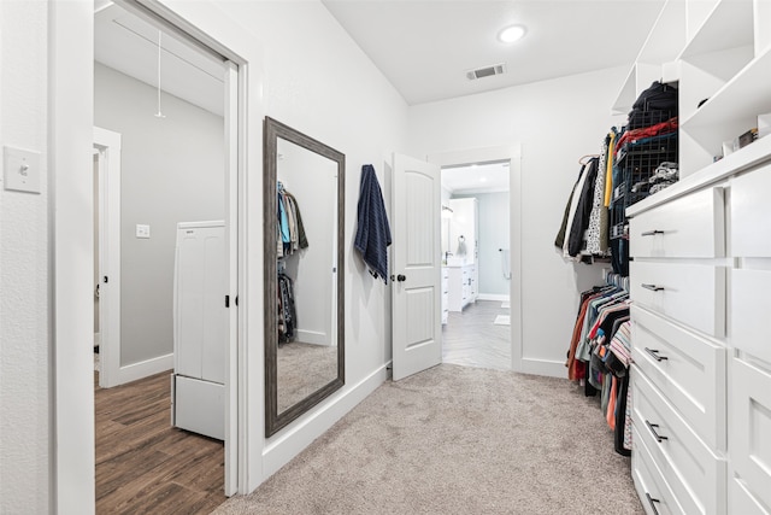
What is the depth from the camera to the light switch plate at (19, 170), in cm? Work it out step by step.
Opposite edges: (22, 149), (22, 192)
Actual size across the line of sight ≈ 11.4 cm
Size in the image = 192 − 149 = 43 px
Focal length ≈ 350 px
Distance from the camera = focal length × actual size / size in the image = 350 × 11.4 / 43 = 92.8 cm
